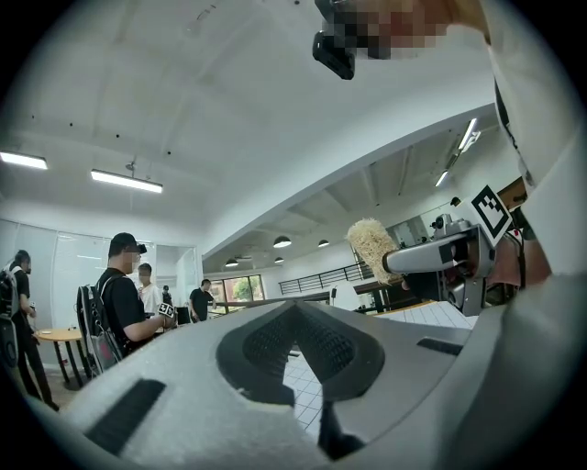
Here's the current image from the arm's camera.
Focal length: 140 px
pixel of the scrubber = (375, 249)
